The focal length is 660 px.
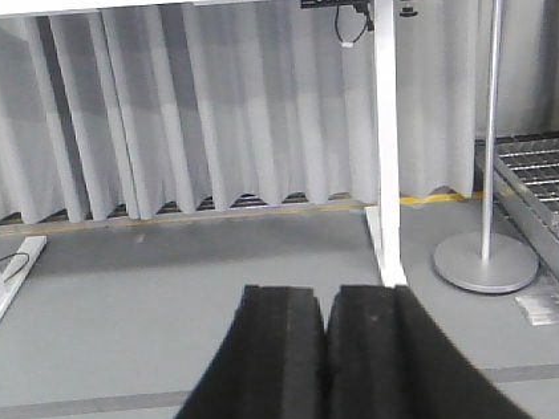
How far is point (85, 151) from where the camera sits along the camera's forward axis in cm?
206.0

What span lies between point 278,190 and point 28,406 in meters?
0.964

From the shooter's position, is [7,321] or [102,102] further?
[102,102]

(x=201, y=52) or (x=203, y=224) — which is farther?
(x=203, y=224)

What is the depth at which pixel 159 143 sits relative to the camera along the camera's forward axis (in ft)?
6.863

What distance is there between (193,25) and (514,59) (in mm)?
1052

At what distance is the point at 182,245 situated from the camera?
6.724ft

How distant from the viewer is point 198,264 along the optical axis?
1941mm

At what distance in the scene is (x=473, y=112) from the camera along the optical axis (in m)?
1.996

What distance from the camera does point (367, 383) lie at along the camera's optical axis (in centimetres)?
9.5

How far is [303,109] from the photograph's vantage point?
2019mm

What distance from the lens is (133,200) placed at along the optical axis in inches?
84.33

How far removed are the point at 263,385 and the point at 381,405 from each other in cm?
1.6

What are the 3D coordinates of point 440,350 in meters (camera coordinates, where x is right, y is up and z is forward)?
(0.024, -0.021, 0.097)

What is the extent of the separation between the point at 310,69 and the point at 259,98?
0.178 m

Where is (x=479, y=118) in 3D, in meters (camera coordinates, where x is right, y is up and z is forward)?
(0.655, 0.297, 2.101)

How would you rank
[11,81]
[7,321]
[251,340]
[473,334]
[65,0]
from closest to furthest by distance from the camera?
[251,340] < [65,0] < [473,334] < [7,321] < [11,81]

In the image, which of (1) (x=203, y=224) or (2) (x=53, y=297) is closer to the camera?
(2) (x=53, y=297)

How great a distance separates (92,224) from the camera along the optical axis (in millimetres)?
2191

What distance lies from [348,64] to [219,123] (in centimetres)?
44.1

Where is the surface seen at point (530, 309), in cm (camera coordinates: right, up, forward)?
(61.6, -24.7, 160.8)

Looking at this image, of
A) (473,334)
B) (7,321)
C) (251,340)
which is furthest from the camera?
(7,321)

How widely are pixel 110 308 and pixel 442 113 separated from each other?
1.136 metres
